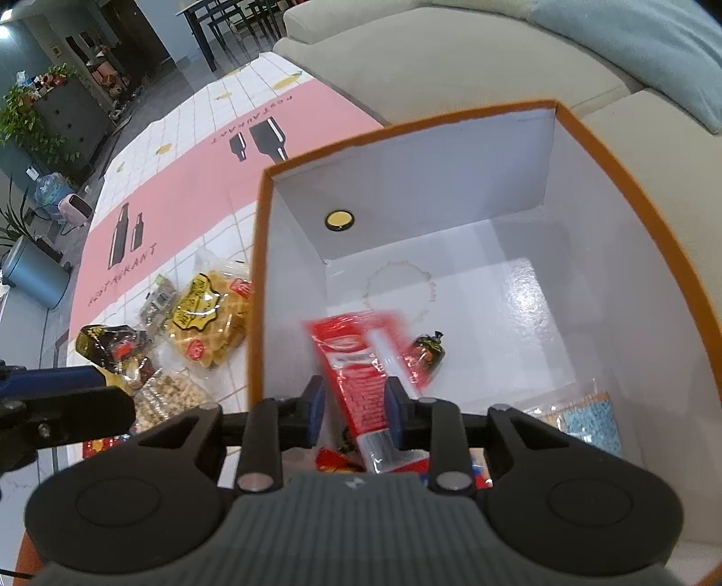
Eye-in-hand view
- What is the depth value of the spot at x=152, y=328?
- 308 millimeters
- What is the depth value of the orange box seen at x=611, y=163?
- 138 millimeters
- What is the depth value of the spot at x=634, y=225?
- 133 millimeters
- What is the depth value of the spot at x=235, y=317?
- 277 millimeters
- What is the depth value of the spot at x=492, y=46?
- 415 millimeters
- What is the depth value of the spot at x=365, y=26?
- 638 millimeters
